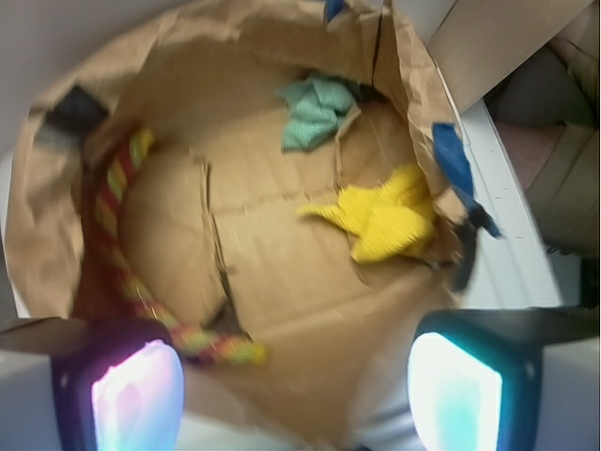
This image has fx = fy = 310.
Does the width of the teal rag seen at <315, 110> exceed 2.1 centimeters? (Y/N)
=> Y
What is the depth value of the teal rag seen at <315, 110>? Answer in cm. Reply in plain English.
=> The teal rag seen at <315, 110> sits 23.6 centimeters from the camera.
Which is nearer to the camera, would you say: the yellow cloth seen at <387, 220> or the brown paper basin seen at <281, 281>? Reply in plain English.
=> Between the yellow cloth seen at <387, 220> and the brown paper basin seen at <281, 281>, the one more in the foreground is the yellow cloth.
